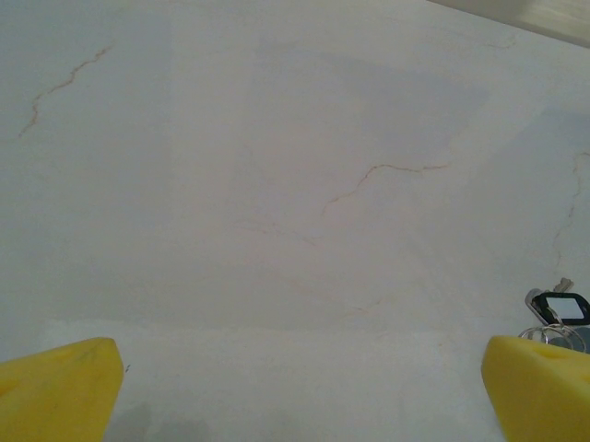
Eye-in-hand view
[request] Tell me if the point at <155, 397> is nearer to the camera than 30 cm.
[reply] yes
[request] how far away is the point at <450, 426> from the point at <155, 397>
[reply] 14.6 cm
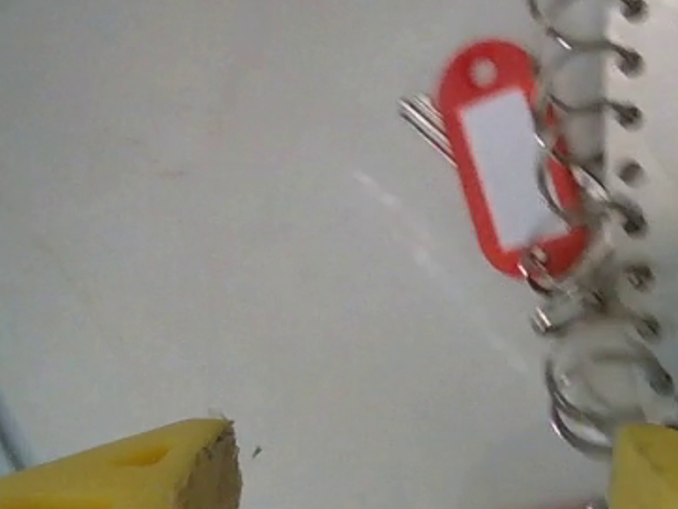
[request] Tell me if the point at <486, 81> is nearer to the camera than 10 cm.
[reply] no
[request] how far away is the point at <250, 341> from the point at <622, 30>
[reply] 11.5 cm
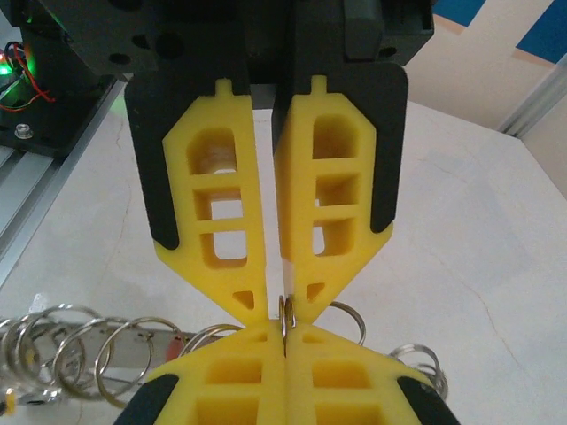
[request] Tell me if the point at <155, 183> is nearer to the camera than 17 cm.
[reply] yes
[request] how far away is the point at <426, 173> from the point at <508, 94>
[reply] 37.9 cm
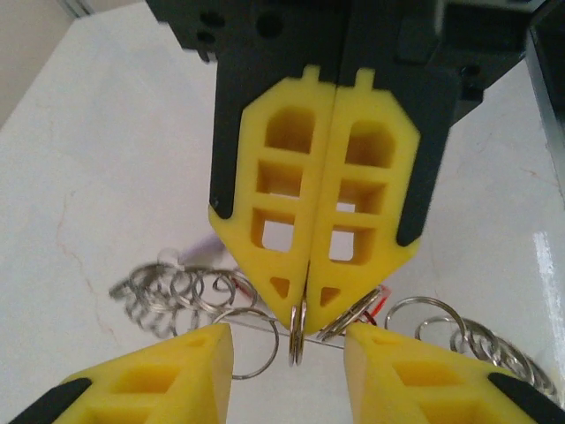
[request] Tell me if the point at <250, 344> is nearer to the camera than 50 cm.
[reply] yes
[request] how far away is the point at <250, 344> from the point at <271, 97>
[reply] 21.9 cm
